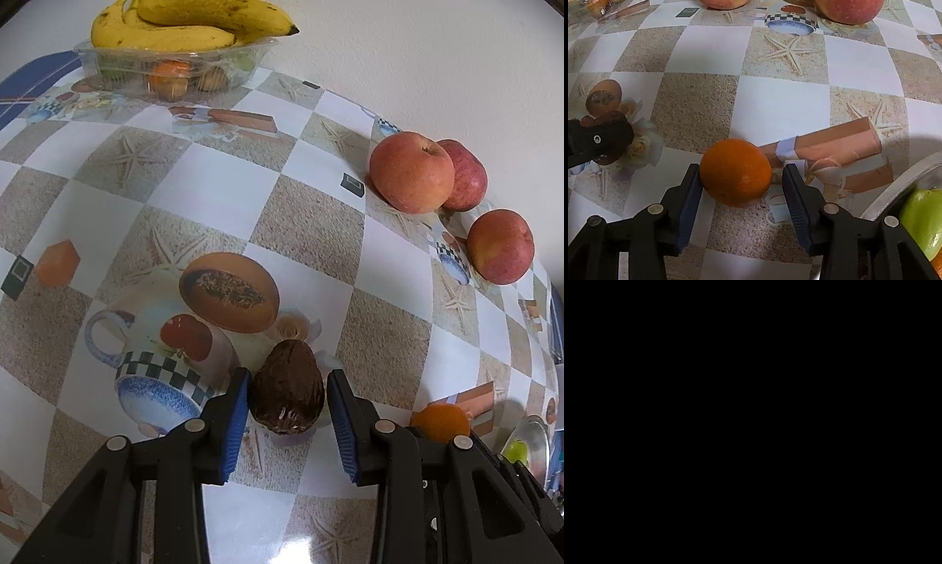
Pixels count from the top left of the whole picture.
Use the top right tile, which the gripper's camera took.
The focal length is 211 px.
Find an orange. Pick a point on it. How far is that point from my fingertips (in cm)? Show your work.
Where the fingertips would meet: at (742, 173), depth: about 12.9 cm
Orange: at (735, 172), depth: about 10.3 cm
Ahead = object depth - fingertip depth = 10.3 - 12.9 = -2.6 cm
Right of the fingertips: about -0.4 cm
Down from the fingertips: about -0.8 cm
Total distance = sqrt(ahead^2 + right^2 + down^2) = sqrt((-2.6)^2 + (-0.4)^2 + (-0.8)^2) = 2.7 cm
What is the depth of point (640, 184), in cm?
13.6
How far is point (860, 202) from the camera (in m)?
0.113
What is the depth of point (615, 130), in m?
0.122
